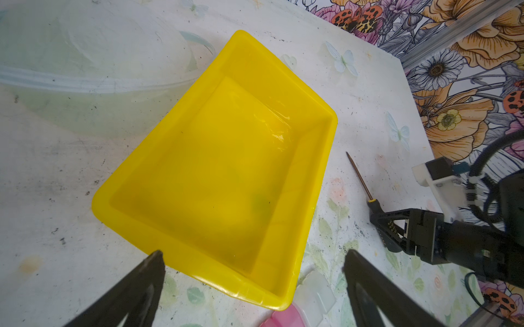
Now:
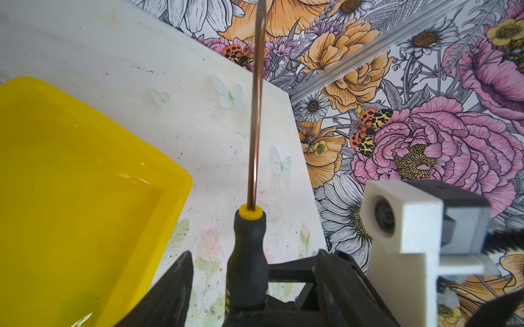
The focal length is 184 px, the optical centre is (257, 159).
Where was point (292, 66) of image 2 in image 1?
[410, 23]
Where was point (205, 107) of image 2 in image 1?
[323, 70]
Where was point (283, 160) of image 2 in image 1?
[400, 129]
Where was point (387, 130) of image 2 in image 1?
out of view
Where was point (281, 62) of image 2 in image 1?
[396, 20]
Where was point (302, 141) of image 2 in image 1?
[420, 113]
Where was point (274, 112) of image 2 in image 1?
[385, 79]
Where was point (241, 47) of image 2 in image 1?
[352, 11]
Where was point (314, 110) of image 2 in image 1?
[438, 74]
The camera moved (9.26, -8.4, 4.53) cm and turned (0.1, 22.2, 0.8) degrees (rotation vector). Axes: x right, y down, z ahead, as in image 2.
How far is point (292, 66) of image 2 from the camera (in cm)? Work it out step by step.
Same point in image 1: (410, 23)
Lens distortion: small, but non-square pixels can throw off triangulation
Estimated depth: about 62.4 cm
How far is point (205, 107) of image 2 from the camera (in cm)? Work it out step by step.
Same point in image 1: (323, 70)
Lens distortion: small, but non-square pixels can throw off triangulation
Estimated depth: about 40.3 cm
